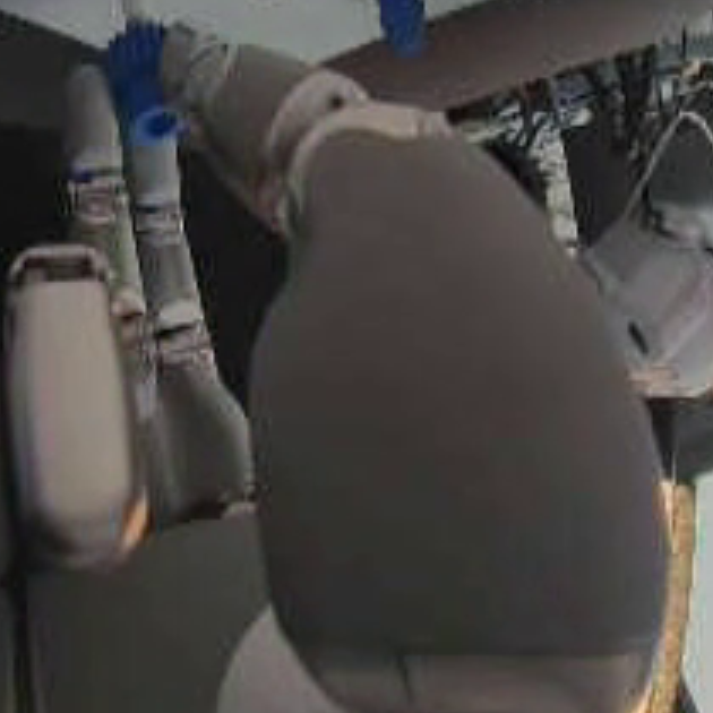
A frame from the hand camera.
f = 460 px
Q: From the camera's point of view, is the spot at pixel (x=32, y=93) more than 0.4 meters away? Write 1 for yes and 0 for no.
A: 0
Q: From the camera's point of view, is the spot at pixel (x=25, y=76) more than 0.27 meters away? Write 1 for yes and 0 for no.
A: 0
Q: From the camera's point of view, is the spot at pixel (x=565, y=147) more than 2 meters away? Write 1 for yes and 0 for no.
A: 0
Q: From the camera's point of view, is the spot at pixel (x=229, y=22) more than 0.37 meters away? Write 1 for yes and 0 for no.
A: 0
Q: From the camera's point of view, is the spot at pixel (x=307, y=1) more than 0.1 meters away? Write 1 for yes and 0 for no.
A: 1
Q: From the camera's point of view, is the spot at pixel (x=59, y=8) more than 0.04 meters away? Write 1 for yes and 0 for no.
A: 1
